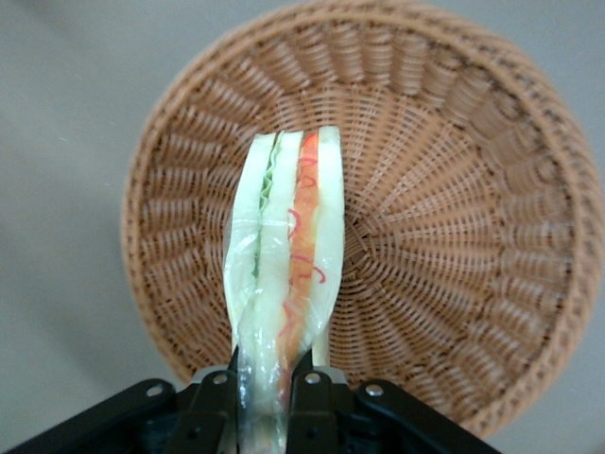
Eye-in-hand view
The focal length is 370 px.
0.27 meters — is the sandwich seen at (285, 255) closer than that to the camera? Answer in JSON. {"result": true}
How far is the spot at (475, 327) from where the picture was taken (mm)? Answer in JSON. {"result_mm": 255}
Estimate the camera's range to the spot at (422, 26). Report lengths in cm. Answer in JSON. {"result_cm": 19.3}
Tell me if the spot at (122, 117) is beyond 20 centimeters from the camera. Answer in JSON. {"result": true}
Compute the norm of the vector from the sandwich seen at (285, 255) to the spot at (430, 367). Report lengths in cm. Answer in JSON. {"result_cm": 17.3}
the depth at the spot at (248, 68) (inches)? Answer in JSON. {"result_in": 9.0}
